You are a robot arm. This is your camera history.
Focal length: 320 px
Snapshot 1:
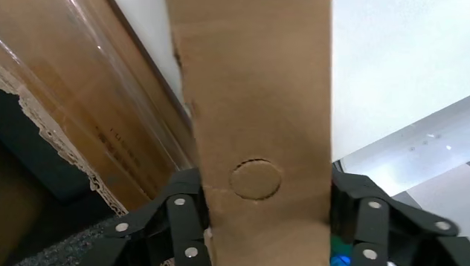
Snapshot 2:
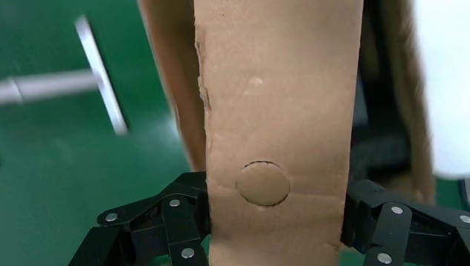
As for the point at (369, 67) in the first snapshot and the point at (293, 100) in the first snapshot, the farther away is the point at (369, 67) in the first snapshot.
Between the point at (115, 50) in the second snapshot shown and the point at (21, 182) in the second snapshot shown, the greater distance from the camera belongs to the point at (21, 182) in the second snapshot shown.
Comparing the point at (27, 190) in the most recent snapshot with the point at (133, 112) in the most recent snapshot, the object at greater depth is the point at (27, 190) in the most recent snapshot.
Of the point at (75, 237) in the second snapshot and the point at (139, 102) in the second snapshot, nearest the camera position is the point at (139, 102) in the second snapshot.
